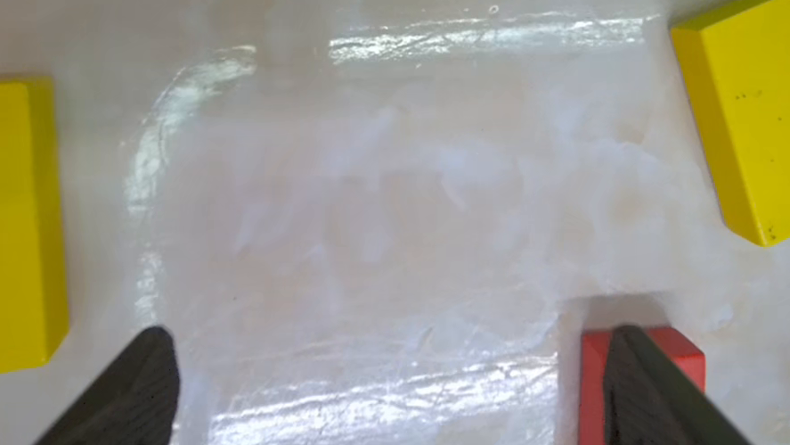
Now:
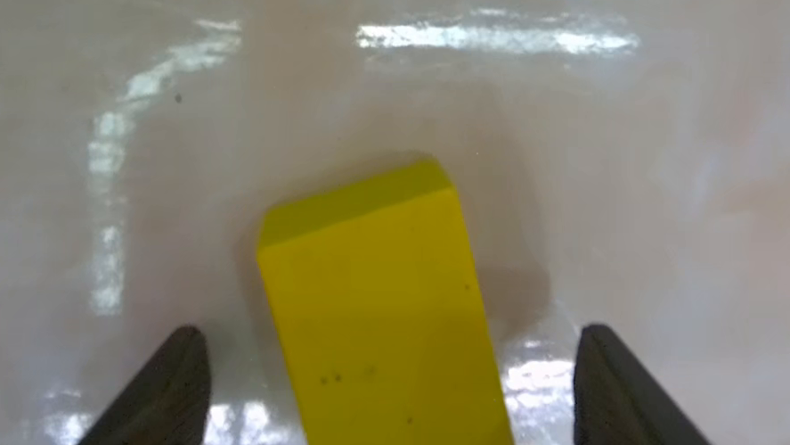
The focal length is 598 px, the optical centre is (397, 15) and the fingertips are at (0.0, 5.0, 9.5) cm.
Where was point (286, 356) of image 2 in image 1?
[713, 88]
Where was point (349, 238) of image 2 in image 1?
[744, 20]
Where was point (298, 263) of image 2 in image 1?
[722, 34]
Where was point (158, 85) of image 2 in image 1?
out of view
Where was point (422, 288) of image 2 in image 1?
[781, 46]
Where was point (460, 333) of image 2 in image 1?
out of view
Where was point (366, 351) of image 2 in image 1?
[757, 81]
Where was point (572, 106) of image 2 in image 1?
out of view
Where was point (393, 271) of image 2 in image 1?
[766, 38]
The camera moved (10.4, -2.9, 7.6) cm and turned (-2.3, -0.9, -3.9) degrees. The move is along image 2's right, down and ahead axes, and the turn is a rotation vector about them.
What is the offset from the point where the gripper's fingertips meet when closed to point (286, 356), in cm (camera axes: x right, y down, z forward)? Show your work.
In image 1: (713, 88)
Lens distortion: small
With the camera's turn undone = (713, 88) rotated by (2.3, 0.9, 3.9) degrees = (719, 86)
Shift in x = 719 - 286 = 433 px
Pixels from centre = 719 - 397 = 322 px
Depth = (focal length * move right - pixels from centre * move ahead) / shift = (598 * 10.4 - 322 * 7.6) / 433 = (6219.2 - 2447.2) / 433 = 3772 / 433 = 8.7 cm
Right of the camera: about -1.6 cm
Down from the camera: about 4.6 cm
From the fingertips = (right, down, depth) - fingertips = (-1.6, 4.6, 8.7) - (0.0, 5.0, 9.5) = (-1.6, -0.4, -0.8) cm
Between the fingers? yes
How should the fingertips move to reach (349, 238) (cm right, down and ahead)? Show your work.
In image 1: (744, 20)
Lens distortion: small
With the camera's turn undone = (744, 20) rotated by (2.3, 0.9, 3.9) degrees = (756, 20)
Shift in x = 756 - 349 = 407 px
Pixels from centre = 756 - 397 = 359 px
Depth = (focal length * move right - pixels from centre * move ahead) / shift = (598 * 10.4 - 359 * 7.6) / 407 = (6219.2 - 2728.4) / 407 = 3490.8 / 407 = 8.6 cm
Right of the camera: about -0.7 cm
Down from the camera: about 3.0 cm
From the fingertips = (right, down, depth) - fingertips = (-0.7, 3.0, 8.6) - (0.0, 5.0, 9.5) = (-0.7, -2.0, -0.9) cm
Between the fingers? no
